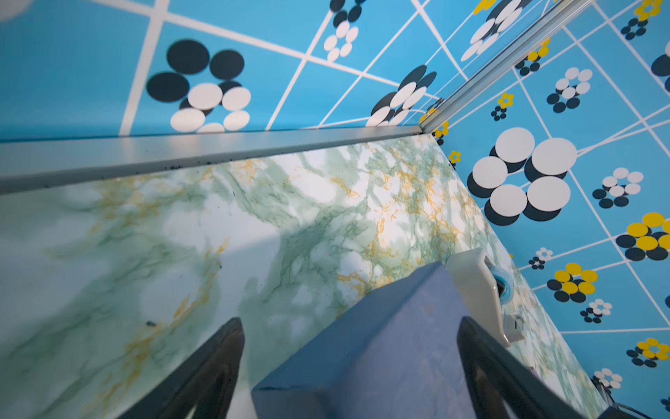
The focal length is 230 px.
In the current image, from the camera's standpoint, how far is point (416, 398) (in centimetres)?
11.4

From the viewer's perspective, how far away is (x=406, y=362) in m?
0.120

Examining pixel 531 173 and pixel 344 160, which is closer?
pixel 344 160

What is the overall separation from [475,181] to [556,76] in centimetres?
26.0

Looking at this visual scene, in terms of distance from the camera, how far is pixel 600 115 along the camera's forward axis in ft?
1.550

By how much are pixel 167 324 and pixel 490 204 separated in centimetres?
67.8

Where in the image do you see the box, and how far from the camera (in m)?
[399,345], 0.121 m

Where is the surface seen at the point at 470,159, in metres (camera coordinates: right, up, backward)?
(0.317, 0.085, -0.620)

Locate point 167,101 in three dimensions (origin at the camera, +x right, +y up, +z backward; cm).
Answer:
(-13.0, 6.2, -16.7)

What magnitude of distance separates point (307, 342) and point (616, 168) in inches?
26.28

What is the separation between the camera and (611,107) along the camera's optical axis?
462 mm

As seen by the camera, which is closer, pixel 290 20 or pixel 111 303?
pixel 111 303

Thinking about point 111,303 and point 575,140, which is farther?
point 575,140

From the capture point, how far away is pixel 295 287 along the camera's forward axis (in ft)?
0.575

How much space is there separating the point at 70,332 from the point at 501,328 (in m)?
0.388

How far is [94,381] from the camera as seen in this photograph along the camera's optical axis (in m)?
0.098

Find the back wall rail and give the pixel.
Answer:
(217,148)

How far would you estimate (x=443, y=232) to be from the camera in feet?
1.271

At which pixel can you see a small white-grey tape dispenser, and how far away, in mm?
(478, 290), 305 mm

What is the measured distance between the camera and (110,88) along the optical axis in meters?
0.140
